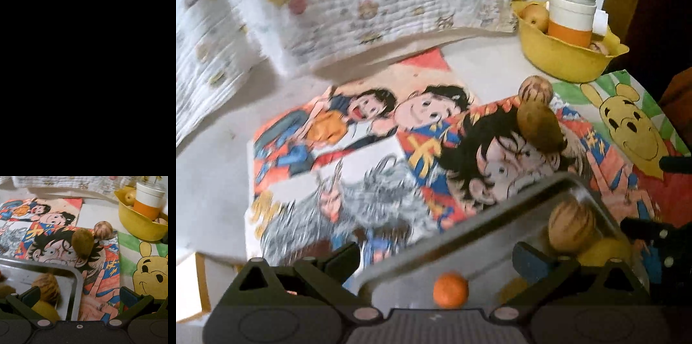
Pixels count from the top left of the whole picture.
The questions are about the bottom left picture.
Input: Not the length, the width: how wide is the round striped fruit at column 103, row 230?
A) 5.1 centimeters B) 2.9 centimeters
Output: A
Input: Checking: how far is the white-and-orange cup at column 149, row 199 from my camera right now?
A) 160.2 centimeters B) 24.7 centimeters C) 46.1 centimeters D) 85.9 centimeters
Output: B
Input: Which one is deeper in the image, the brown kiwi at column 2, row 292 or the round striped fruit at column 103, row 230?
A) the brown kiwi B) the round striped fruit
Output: B
